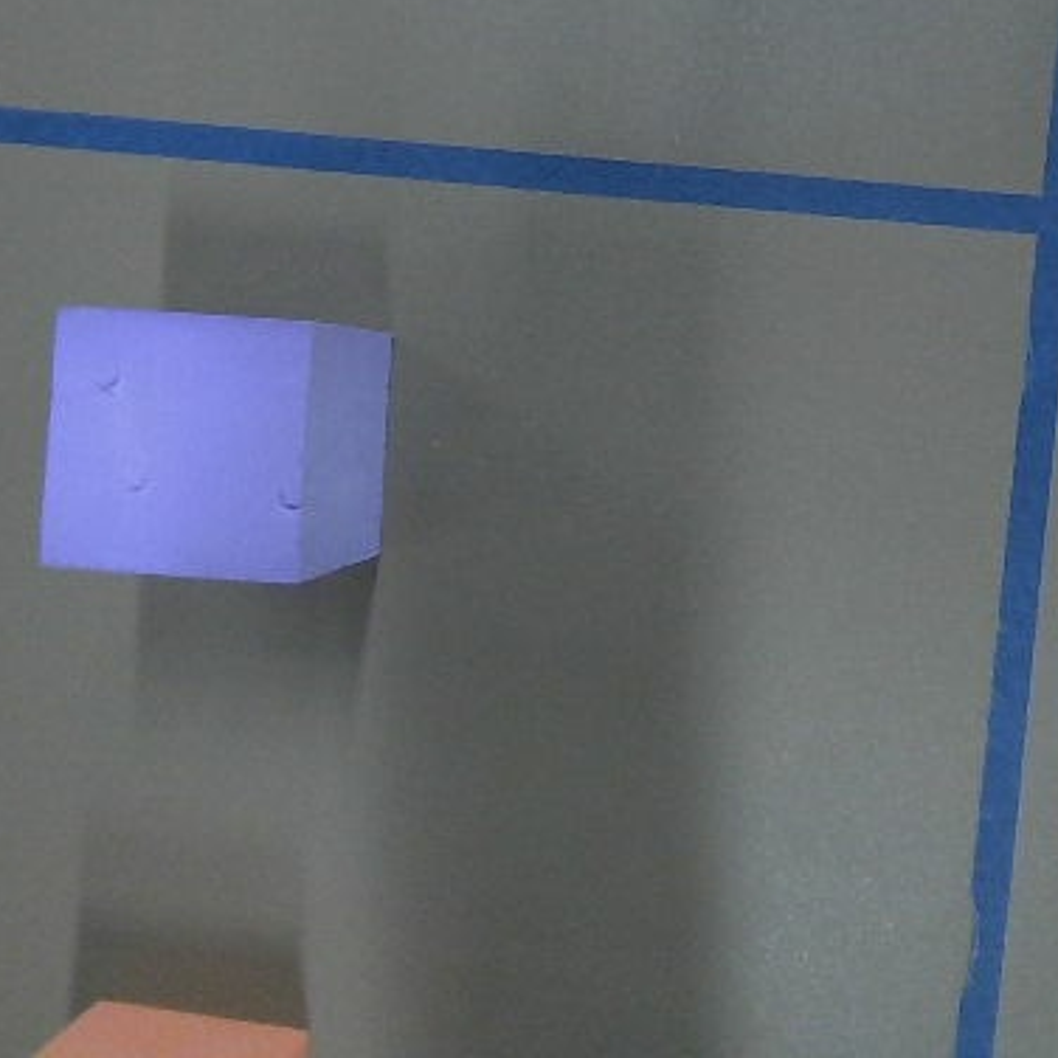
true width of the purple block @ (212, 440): 8.2 cm
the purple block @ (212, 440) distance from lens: 29.6 cm
